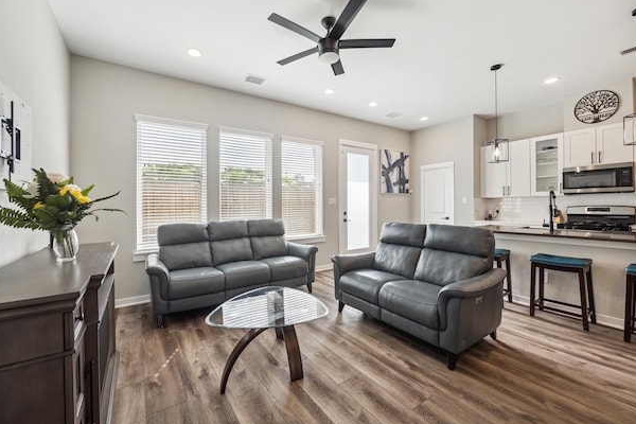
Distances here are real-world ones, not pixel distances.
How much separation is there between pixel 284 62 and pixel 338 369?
116 inches

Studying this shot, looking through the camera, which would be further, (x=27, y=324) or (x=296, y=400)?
(x=296, y=400)

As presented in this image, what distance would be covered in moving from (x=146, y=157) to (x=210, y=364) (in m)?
2.79

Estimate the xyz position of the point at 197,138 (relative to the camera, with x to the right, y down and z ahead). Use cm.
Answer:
(-172, -105, 407)

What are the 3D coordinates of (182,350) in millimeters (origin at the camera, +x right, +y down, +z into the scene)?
(-1186, 1216, 2485)

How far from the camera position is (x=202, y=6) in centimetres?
254

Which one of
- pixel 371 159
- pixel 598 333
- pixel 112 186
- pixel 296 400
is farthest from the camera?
pixel 371 159

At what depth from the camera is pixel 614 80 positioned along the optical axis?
13.3 ft

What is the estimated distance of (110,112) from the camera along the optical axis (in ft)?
11.5

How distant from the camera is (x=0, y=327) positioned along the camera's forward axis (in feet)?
2.91

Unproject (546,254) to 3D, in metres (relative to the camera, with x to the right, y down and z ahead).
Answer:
(2.55, 0.48, 3.16)

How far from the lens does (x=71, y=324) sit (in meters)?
1.01

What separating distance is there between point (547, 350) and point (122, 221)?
15.4 ft

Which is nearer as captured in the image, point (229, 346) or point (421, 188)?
point (229, 346)

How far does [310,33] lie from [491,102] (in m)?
3.98

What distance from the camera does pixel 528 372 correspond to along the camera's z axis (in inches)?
83.9

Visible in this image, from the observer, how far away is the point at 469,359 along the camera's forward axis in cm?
231

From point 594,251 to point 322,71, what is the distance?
3.67 m

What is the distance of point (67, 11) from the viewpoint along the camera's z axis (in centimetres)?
261

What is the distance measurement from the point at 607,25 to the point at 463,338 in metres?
3.36

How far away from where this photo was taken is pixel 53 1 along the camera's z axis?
8.16ft

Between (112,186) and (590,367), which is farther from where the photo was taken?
(112,186)

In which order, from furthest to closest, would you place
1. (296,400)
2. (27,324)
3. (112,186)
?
(112,186) > (296,400) > (27,324)
